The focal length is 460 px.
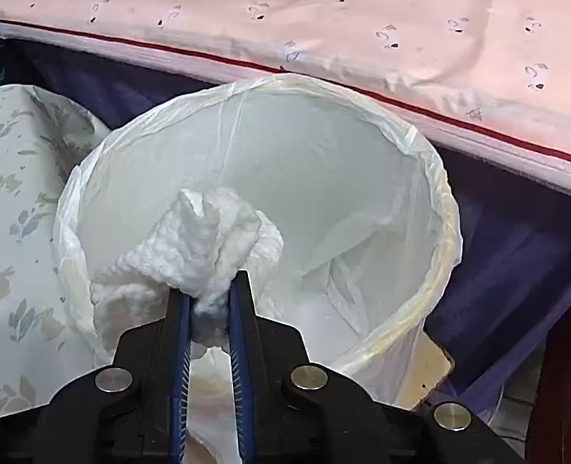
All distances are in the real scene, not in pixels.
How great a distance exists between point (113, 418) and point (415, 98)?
287 mm

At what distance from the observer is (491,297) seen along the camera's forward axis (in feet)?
2.147

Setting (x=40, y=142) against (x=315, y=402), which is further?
(x=40, y=142)

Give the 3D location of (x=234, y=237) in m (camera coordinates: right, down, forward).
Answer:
(-0.013, 0.001, 0.117)

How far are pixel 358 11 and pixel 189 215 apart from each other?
33.9 centimetres

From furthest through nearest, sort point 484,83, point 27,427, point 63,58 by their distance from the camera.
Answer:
point 63,58 → point 484,83 → point 27,427

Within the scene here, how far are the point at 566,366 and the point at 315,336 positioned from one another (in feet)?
1.033

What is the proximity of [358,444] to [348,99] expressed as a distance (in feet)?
0.945

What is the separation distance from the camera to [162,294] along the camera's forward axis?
11.6 cm

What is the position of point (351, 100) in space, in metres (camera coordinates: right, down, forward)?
(0.049, -0.093, 0.324)

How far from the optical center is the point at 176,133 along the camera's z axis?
35.6 cm

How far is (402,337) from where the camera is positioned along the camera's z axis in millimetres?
218

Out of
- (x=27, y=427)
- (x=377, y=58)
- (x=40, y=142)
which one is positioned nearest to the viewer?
(x=27, y=427)

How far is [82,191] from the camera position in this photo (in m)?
0.291

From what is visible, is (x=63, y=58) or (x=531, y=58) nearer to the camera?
(x=531, y=58)

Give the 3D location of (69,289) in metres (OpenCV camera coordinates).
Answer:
(-0.122, 0.036, 0.245)

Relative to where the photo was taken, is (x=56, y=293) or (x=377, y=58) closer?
(x=56, y=293)

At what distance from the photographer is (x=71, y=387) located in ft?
0.244

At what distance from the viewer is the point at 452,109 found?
11.48 inches

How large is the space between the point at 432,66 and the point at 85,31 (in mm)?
359

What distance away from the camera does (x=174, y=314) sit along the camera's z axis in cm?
10.3

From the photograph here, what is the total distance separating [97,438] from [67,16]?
0.522 meters

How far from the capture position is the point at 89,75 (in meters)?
0.736
